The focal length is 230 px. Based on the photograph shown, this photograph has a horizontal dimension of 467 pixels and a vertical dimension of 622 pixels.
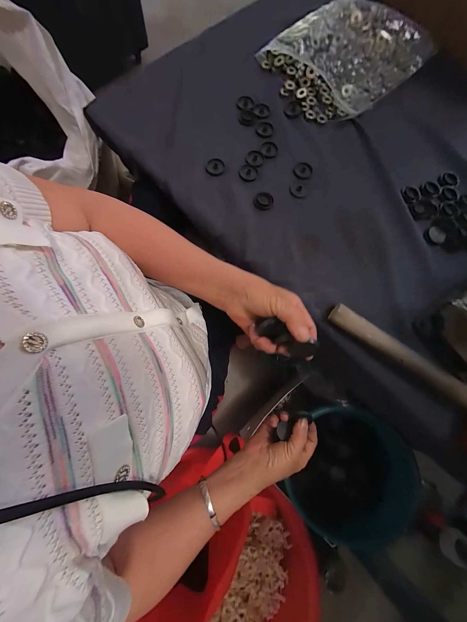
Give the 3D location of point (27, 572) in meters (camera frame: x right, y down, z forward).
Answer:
(-0.099, 0.125, 0.106)

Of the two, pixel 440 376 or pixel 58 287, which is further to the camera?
pixel 440 376

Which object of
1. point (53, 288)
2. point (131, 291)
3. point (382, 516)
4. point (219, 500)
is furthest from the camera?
point (382, 516)

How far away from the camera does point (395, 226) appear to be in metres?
0.41

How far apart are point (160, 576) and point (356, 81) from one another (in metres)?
0.88

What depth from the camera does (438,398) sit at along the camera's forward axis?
1.059 ft

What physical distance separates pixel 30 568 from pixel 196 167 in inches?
19.43

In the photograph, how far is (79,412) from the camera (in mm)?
135

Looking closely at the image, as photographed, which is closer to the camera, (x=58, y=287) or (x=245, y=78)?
(x=58, y=287)

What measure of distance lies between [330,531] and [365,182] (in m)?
0.71

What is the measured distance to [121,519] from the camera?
0.15 meters

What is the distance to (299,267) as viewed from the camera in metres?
0.38

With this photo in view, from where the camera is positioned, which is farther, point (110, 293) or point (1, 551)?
point (110, 293)

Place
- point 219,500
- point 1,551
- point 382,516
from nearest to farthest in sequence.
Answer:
point 1,551
point 219,500
point 382,516

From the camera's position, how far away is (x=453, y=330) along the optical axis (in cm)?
33.7

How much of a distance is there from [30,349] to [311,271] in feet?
1.17

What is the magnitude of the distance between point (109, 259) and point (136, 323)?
7.5 centimetres

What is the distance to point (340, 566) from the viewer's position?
524 millimetres

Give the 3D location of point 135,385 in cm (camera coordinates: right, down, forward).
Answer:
(-7.8, 5.9, 18.0)

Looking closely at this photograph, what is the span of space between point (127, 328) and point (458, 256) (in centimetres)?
53.6

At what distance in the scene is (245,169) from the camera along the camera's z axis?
16.61 inches

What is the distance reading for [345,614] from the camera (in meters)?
0.67

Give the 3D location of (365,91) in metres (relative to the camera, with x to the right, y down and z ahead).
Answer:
(0.276, -0.460, 0.485)
